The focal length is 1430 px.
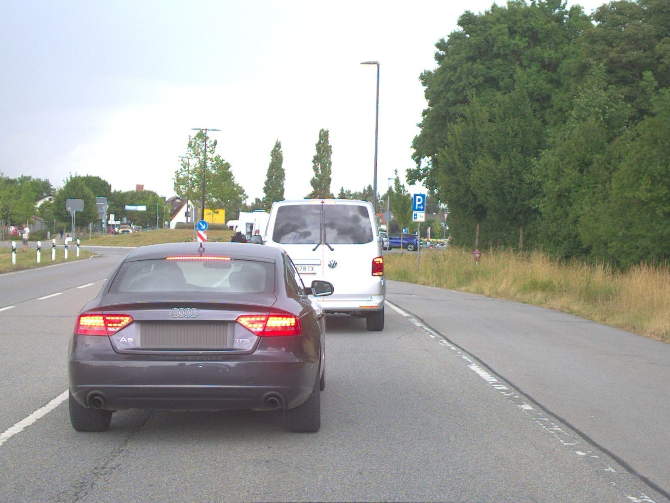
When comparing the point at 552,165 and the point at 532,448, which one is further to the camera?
the point at 552,165

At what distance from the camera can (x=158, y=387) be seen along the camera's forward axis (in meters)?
9.53

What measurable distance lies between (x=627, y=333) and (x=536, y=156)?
3102 centimetres

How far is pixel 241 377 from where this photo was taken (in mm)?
9553

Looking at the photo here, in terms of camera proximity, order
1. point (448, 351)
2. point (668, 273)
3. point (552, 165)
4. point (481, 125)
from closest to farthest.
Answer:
point (448, 351) < point (668, 273) < point (552, 165) < point (481, 125)

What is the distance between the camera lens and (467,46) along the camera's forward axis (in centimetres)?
7838

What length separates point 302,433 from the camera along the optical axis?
33.7 ft

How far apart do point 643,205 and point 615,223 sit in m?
1.96

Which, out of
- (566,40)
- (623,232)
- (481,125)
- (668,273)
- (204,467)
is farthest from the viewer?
(566,40)

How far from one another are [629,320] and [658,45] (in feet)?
94.5

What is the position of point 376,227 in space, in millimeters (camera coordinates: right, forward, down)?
(607, 20833, -345)

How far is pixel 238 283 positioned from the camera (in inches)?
396

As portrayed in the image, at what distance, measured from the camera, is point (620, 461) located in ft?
31.8

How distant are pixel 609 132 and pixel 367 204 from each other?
26.8 meters

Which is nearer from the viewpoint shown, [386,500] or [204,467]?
[386,500]

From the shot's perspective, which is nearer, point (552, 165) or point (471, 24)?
point (552, 165)

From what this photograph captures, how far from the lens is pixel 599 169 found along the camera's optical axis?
46085mm

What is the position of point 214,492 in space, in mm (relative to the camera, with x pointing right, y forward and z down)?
(-696, 8286, 1382)

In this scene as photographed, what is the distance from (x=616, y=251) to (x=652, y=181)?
9.90 feet

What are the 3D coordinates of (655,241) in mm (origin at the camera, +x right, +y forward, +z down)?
(7787, 34895, -238)

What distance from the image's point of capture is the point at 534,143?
5501 cm

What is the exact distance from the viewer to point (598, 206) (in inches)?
1626

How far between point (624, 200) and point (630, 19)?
1627cm
